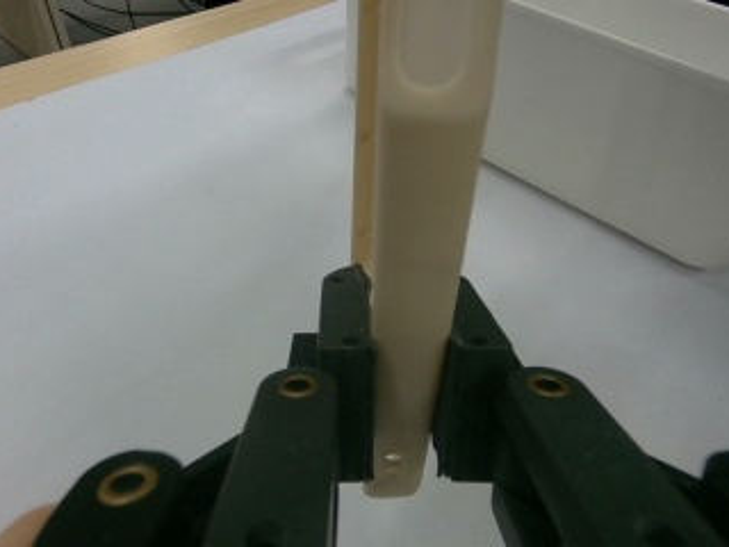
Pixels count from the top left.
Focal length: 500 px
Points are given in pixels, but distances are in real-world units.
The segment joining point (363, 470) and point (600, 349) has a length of 18.4 centimetres.
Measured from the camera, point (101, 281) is 22.1 centimetres away.
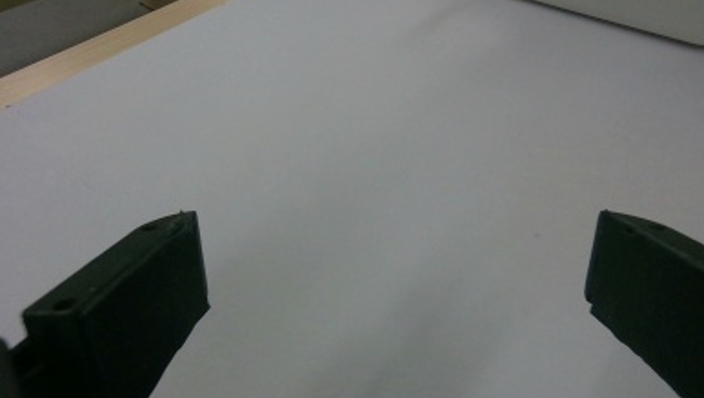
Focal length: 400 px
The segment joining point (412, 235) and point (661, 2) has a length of 25.8 centimetres.
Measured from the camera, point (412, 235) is 20.7 centimetres away.
